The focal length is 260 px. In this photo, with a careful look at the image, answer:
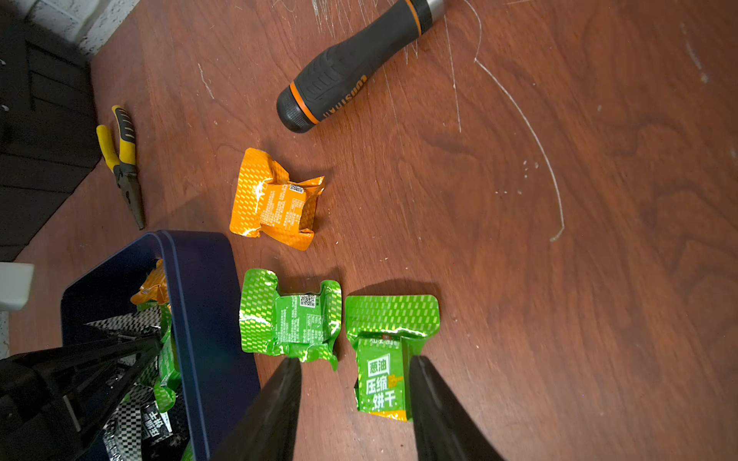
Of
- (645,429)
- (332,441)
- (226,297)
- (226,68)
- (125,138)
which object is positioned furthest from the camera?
(125,138)

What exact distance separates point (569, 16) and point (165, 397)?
1.308ft

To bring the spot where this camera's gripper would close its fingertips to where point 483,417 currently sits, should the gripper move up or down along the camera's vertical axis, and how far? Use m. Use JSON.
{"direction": "down", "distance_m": 0.053}

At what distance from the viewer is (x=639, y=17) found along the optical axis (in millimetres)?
133

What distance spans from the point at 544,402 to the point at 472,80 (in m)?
0.179

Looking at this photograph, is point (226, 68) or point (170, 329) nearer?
point (170, 329)

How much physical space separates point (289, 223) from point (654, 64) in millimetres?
224

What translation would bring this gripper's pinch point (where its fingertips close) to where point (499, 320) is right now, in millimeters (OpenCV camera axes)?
(80, -1, 55)

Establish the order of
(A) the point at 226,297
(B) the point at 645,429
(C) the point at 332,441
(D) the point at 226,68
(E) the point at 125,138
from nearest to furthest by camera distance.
(B) the point at 645,429 → (C) the point at 332,441 → (A) the point at 226,297 → (D) the point at 226,68 → (E) the point at 125,138

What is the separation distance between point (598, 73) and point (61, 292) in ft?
2.163

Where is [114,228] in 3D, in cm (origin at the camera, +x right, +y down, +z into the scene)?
(-32.2, 0.1, 33.9)

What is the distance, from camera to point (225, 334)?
0.687 ft

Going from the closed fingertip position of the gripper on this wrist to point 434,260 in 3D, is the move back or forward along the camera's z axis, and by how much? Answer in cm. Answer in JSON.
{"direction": "forward", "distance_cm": 7.1}

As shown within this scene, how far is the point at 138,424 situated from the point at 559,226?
363 mm

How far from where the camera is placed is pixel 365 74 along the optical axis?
7.04 inches

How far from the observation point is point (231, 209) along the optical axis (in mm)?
250

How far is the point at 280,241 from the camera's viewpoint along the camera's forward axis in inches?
8.69

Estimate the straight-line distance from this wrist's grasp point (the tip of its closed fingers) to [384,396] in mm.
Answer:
73

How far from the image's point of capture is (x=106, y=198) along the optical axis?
0.355m

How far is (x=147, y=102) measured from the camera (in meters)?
0.327

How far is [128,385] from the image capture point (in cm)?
23.4

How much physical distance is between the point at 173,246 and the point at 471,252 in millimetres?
215

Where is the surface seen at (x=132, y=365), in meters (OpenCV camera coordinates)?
(-0.210, 0.120, 0.239)

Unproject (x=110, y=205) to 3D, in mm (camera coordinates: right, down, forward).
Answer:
(-336, -28, 348)

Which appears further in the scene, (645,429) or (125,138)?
(125,138)

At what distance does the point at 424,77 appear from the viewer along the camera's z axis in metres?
0.177
